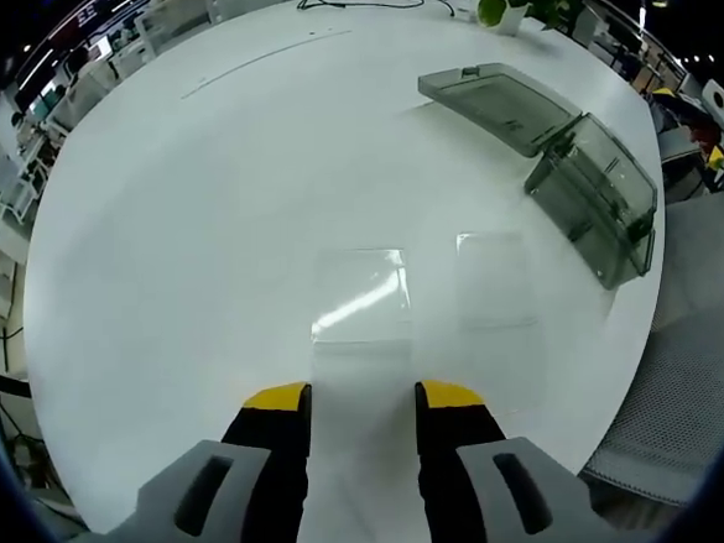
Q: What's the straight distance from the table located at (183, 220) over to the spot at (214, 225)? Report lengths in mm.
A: 33mm.
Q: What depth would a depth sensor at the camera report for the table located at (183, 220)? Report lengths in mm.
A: 159mm.
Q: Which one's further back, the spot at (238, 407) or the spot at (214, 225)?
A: The spot at (214, 225).
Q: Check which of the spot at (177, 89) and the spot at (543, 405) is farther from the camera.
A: The spot at (177, 89).
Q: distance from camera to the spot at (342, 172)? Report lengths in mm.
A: 169mm.
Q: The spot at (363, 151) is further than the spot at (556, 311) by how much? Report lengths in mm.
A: 44mm.
